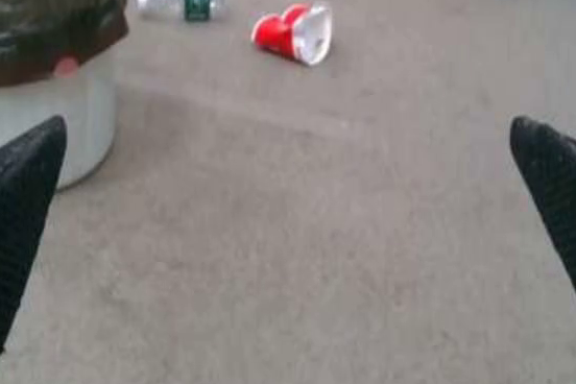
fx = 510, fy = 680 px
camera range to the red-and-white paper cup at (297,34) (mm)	928
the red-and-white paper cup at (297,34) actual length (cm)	14.8
